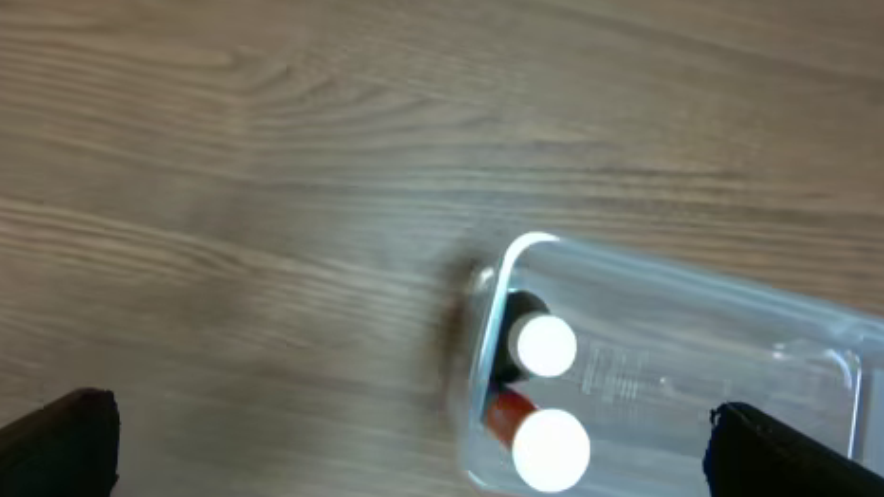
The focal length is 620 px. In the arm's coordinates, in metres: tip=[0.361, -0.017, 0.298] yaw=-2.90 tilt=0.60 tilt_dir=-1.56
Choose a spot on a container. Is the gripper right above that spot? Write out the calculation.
Container: pixel (697, 340)
Going straight down, the gripper lands at: (334, 318)
Gap right in the picture ≈ 0.252 m
Gap up in the picture ≈ -0.015 m
Picture right, in the arm's axes = (cos(yaw), sin(yaw)) = (cos(-2.90), sin(-2.90)) = (-0.971, -0.239)
Picture up, in the arm's axes = (-sin(yaw), cos(yaw)) = (0.239, -0.971)
Move = gap right × picture right + gap up × picture up = 0.252 × (-0.971, -0.239) + (-0.015) × (0.239, -0.971) = (-0.248, -0.046) m
Goal = tip + move = (0.361, -0.017) + (-0.248, -0.046) = (0.113, -0.063) m
Distance to move = √((-0.248)² + (-0.046)²) = 0.252 m
Lined up (within 0.02 m)? 0.252 ≥ 0.02, so no
